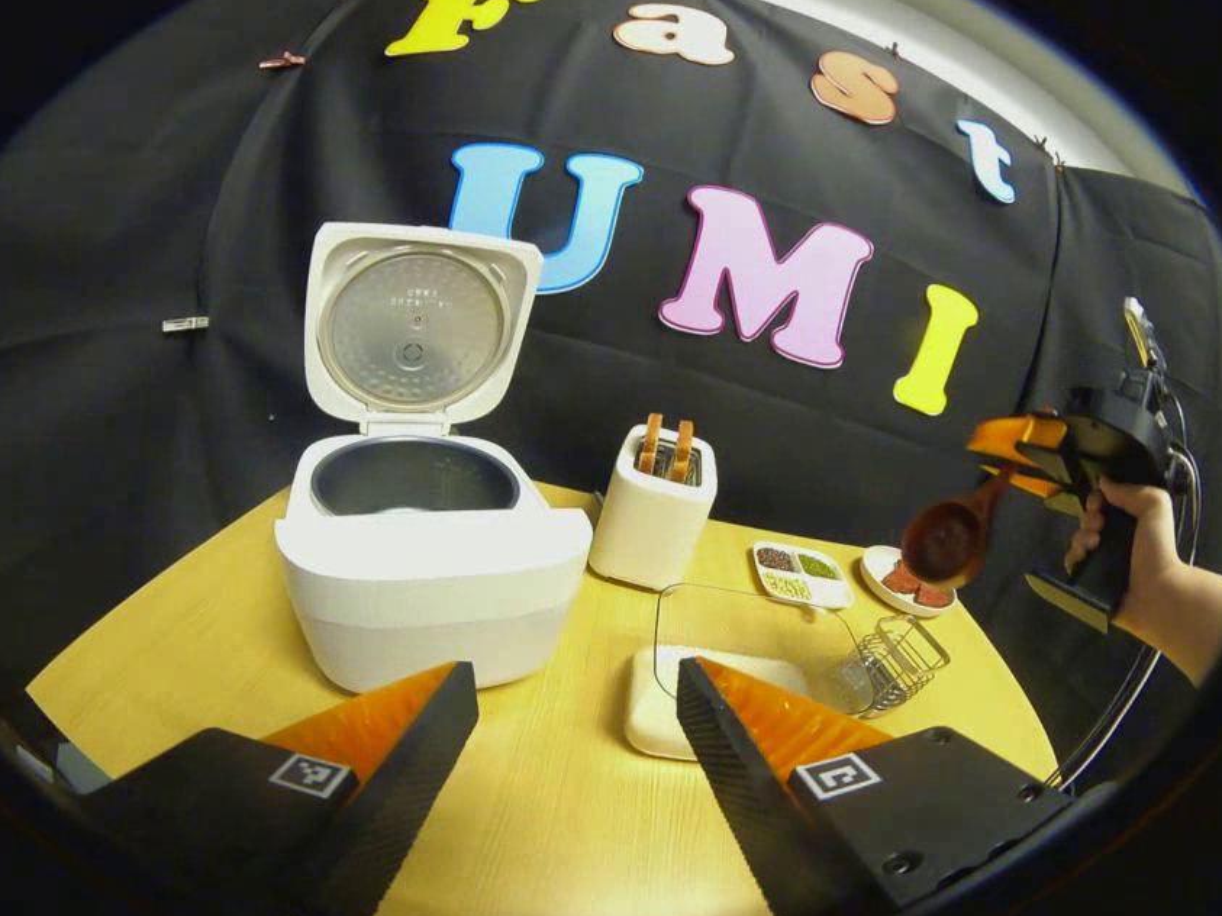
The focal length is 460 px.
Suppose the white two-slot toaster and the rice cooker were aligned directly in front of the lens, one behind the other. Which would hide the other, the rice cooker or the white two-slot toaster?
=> the rice cooker
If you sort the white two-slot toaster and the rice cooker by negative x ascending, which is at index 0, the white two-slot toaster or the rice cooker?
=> the white two-slot toaster
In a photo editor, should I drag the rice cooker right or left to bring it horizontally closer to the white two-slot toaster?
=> right
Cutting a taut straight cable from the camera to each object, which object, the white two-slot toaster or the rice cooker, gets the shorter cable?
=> the rice cooker
